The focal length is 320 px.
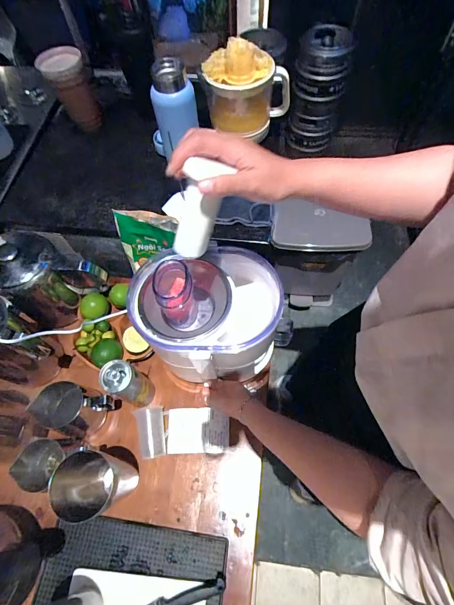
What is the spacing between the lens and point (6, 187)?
0.692m

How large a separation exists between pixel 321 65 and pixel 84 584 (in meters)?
1.702

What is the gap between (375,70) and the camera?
4.344 ft

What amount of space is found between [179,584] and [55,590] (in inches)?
7.42

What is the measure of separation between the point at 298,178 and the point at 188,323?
0.281 meters

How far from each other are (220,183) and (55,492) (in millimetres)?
412

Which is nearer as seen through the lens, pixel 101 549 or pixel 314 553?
pixel 101 549

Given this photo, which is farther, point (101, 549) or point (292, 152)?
point (292, 152)

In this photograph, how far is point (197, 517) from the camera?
1.760ft

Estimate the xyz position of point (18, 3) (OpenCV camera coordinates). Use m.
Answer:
(-0.698, -1.002, 1.060)

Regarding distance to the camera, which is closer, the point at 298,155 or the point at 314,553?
the point at 314,553

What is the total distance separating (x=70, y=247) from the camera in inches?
27.90

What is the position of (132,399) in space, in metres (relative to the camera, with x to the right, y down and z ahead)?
(-0.171, 0.174, 0.570)

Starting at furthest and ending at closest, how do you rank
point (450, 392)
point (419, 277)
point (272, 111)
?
point (272, 111) > point (419, 277) > point (450, 392)

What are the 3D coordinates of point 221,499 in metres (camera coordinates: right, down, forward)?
(-0.010, 0.340, 0.548)

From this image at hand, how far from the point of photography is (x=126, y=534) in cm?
52.9

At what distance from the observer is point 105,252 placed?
2.338 feet

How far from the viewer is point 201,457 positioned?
0.580 meters

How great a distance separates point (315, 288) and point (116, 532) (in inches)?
39.60

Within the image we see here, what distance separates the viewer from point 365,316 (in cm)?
35.0

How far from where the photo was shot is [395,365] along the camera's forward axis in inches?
10.78

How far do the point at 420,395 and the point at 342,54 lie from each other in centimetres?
150.8

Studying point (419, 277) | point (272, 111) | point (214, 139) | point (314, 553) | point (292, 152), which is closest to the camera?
point (419, 277)
